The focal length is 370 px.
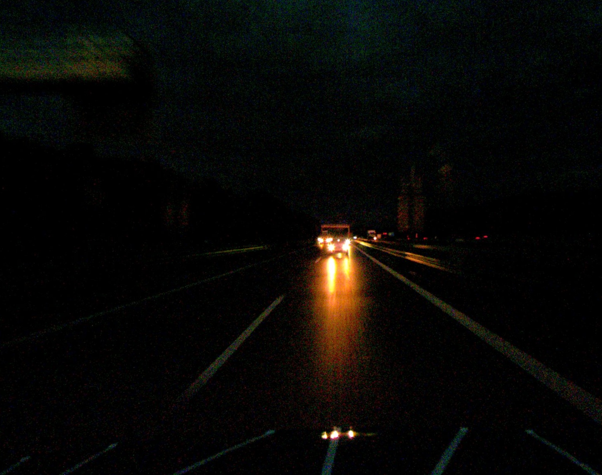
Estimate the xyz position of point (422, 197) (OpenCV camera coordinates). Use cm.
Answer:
(805, -264, 2423)

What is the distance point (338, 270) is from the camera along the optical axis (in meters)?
17.9

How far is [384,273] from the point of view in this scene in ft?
51.1

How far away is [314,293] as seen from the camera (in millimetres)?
10935

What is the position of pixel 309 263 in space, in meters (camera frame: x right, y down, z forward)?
(0.52, 1.59, 22.93)

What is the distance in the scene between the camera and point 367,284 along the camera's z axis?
12331 millimetres

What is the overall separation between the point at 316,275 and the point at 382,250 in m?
12.0

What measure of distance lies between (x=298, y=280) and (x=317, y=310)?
5879mm

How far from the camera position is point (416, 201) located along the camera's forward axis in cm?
2424

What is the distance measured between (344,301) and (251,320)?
105 inches

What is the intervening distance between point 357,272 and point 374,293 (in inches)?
241

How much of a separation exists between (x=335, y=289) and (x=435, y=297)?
3.16 metres

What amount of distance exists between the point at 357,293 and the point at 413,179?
50.6 feet

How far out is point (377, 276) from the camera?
580 inches

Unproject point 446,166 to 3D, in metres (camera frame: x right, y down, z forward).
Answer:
(5.26, -2.57, 13.16)

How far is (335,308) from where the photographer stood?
8599mm

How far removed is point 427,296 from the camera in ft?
31.4

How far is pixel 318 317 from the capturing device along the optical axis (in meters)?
7.75
